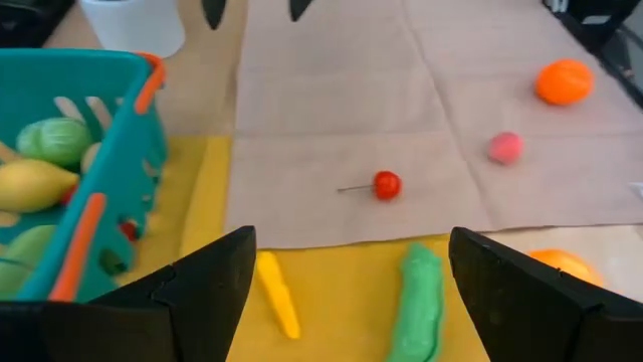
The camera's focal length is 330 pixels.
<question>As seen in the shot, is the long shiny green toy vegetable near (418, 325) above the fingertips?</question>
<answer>no</answer>
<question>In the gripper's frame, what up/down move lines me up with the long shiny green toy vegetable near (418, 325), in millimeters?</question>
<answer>102 millimeters down</answer>
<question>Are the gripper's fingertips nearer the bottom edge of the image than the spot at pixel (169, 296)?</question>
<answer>no</answer>
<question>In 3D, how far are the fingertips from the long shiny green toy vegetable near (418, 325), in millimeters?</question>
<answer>roughly 133 millimeters</answer>
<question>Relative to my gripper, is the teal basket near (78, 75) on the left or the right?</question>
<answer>left</answer>
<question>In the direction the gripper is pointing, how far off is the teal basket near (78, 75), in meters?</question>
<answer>roughly 0.188 meters</answer>
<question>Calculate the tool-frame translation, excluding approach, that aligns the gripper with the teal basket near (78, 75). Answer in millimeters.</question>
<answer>218 millimeters left / 49 millimeters up</answer>
